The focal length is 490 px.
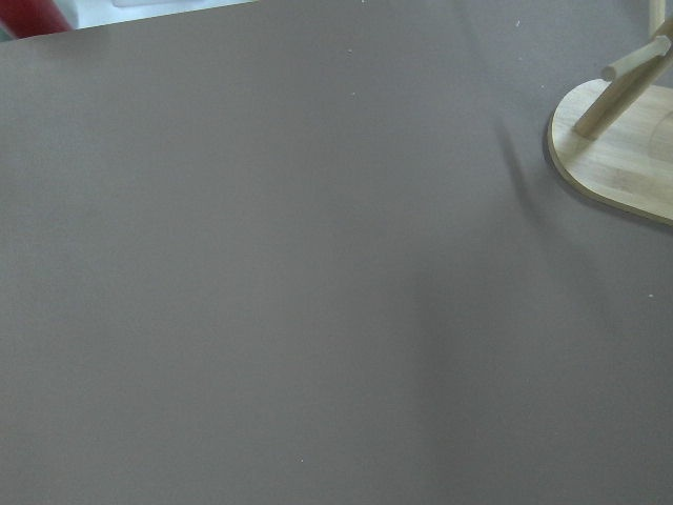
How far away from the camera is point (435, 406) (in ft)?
1.320

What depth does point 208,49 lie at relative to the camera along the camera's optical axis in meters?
0.496

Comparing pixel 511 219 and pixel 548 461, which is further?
pixel 511 219

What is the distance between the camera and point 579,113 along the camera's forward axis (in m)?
0.465

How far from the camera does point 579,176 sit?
0.447m

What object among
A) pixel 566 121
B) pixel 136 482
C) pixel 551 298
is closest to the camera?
pixel 136 482

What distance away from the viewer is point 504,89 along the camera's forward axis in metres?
0.482

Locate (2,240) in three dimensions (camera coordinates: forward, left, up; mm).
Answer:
(442, 303, 14)

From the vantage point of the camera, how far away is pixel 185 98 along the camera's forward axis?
0.481 meters

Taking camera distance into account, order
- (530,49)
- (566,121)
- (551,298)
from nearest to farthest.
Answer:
(551,298), (566,121), (530,49)

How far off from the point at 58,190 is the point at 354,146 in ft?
0.919

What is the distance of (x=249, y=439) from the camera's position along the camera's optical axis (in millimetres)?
396

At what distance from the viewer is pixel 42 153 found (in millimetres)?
465

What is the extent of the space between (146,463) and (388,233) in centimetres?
27.8

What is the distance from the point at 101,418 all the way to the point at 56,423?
3.7 cm

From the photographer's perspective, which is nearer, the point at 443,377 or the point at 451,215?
the point at 443,377

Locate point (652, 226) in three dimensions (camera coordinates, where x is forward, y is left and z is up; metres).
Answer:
(0.443, -0.287, 0.026)

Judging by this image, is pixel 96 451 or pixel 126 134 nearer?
pixel 96 451

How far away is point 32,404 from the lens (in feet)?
1.322

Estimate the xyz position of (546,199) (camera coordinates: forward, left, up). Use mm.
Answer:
(451, -193, 52)

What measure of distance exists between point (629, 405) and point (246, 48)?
48.0 centimetres

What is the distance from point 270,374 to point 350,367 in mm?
67

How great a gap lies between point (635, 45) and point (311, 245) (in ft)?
1.280
